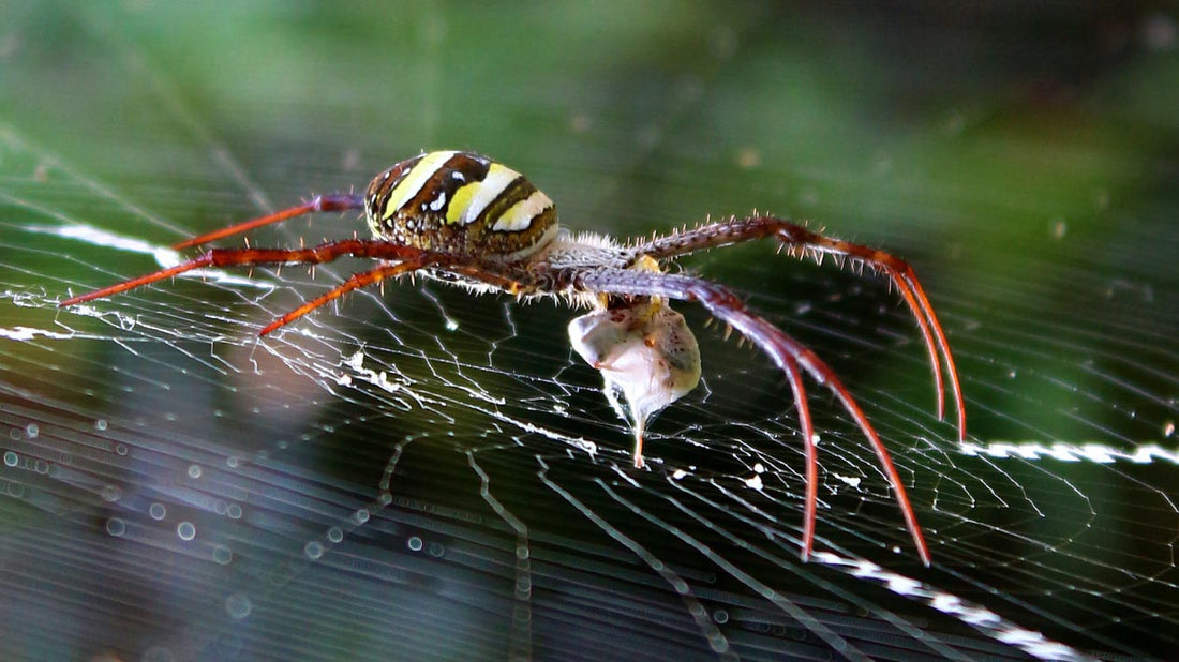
### Along whichever side is longest, how long is the spider at (576, 271), in cm? Round it. Just the number.
5

### Depth to the spider at (576, 271), please. In cm, please. Round it. Just the number.
6

